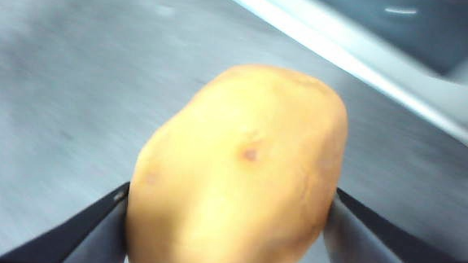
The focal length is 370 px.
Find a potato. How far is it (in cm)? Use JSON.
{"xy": [235, 178], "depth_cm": 8.9}
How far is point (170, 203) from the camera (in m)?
0.092
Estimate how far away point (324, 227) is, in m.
0.121
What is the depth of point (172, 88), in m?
0.308
